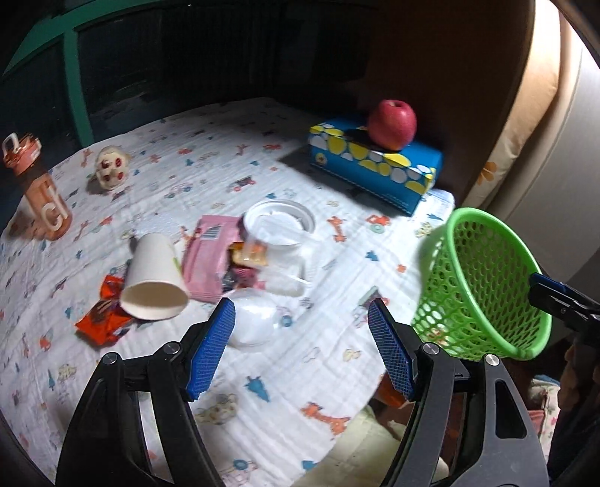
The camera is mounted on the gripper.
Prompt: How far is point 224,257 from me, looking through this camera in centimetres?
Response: 26.2

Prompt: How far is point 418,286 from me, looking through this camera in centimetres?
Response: 26.8

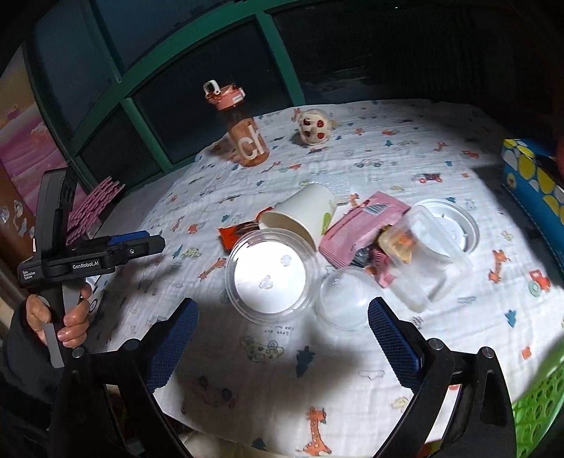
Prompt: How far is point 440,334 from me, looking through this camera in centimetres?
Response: 14.0

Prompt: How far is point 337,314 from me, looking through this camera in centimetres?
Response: 19.9

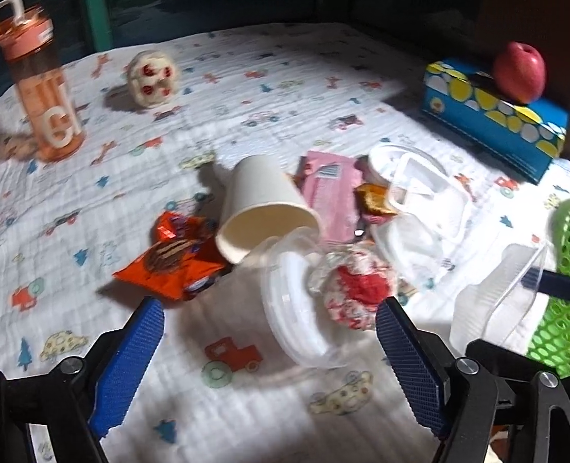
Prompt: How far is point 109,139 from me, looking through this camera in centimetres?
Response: 37.7

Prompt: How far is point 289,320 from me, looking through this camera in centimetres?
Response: 17.7

